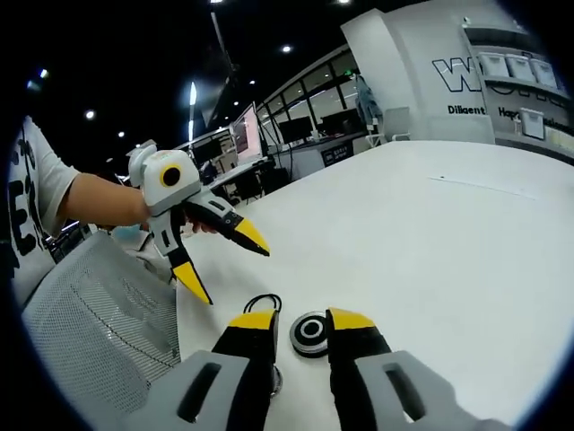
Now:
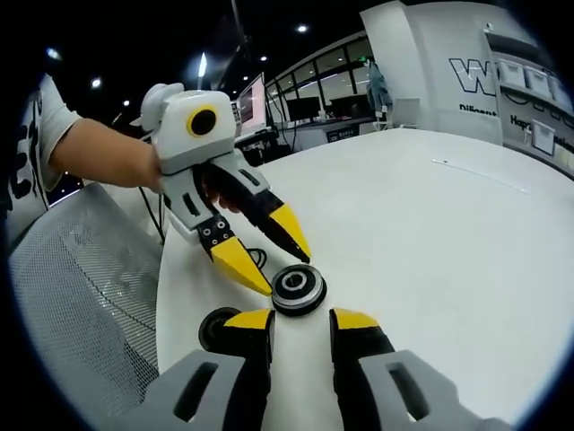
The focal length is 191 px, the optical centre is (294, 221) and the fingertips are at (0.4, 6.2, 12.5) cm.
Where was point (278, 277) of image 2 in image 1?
[297, 325]
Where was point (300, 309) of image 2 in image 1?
[319, 352]
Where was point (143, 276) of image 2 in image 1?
[160, 319]
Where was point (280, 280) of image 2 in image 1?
[298, 328]
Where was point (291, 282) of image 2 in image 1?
[308, 330]
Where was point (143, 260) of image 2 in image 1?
[158, 303]
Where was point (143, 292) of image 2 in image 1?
[162, 334]
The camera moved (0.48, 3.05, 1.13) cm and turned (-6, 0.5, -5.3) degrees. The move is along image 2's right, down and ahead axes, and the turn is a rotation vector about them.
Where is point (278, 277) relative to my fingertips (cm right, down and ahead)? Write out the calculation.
In image 1: (297, 325)
Lens distortion: too large to triangulate
Estimated depth ≈ 15.0 cm
Right of the camera ≈ -1.3 cm
Down from the camera ≈ 4.6 cm
From the fingertips = (right, down, depth) − fingertips = (-1.3, 4.6, 15.0) − (0.4, 6.2, 12.5) = (-1.7, -1.6, 2.5) cm
Between the fingers? no
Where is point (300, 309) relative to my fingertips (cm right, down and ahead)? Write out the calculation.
In image 1: (319, 352)
Lens distortion: too large to triangulate
Estimated depth ≈ 12.6 cm
Right of the camera ≈ 0.4 cm
Down from the camera ≈ 6.3 cm
From the fingertips = (right, down, depth) − fingertips = (0.4, 6.3, 12.6) − (0.4, 6.2, 12.5) = (0.0, 0.1, 0.1) cm
Between the fingers? yes
